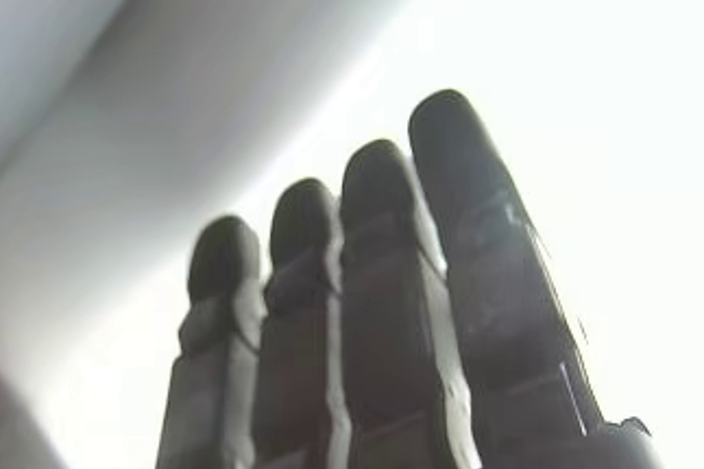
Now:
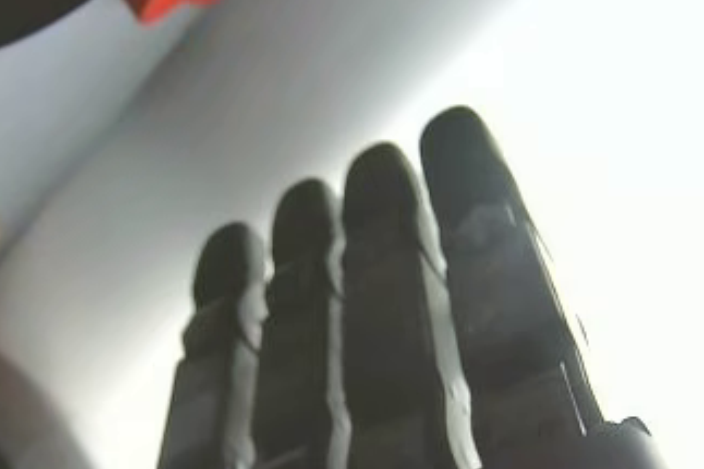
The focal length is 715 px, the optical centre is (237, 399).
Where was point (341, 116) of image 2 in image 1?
[291, 82]
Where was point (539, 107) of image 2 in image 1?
[494, 68]
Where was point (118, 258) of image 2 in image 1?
[70, 238]
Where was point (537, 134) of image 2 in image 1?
[493, 96]
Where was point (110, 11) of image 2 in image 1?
out of view
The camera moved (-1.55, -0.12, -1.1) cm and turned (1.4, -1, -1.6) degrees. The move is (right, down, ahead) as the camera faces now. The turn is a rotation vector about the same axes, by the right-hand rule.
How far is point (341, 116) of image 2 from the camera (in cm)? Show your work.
Match in image 1: (291, 82)
Lens distortion: small
Corrected for the turn = (291, 82) rotated by (-1.4, 1, 1.6) degrees = (311, 104)
Parallax in x = 311 - 341 = -30 px
Pixels from centre = 311 - 237 = 74 px
Depth = (focal length * move right - pixels from centre * move ahead) / parallax = (715 * (-1.55) - 74 * (-1.1)) / (-30) = (-1108.25 - (-81.4)) / (-30) = -1026.85 / (-30) = 34.2 cm
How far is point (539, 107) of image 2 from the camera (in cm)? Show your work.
Match in image 1: (494, 68)
Lens distortion: small
Corrected for the turn = (494, 68) rotated by (-1.4, 1, 1.6) degrees = (514, 94)
Parallax in x = 514 - 539 = -25 px
Pixels from centre = 514 - 237 = 277 px
Depth = (focal length * move right - pixels from centre * move ahead) / parallax = (715 * (-1.55) - 277 * (-1.1)) / (-25) = (-1108.25 - (-304.7)) / (-25) = -803.55 / (-25) = 32.1 cm
